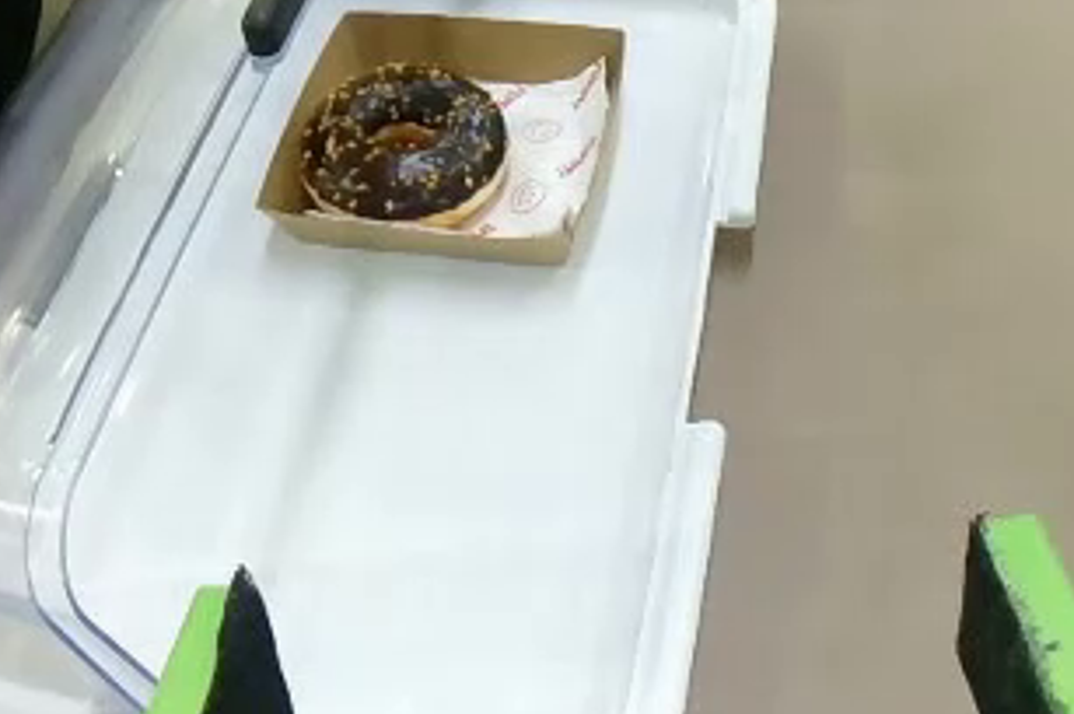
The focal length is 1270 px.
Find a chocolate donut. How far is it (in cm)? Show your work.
Pixel: (400, 145)
Edge pixels: (302, 138), (504, 147)
Span in the image = √((504 − 302)² + (147 − 138)²) = 202 px
Actual span ≈ 9.2 cm
Distance from the camera = focal length × actual span ÷ span in the image = 1270 × 9.2 ÷ 202 = 57.8 cm
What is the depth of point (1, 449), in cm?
29.8
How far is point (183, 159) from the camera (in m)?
0.345
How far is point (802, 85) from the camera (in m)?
0.602
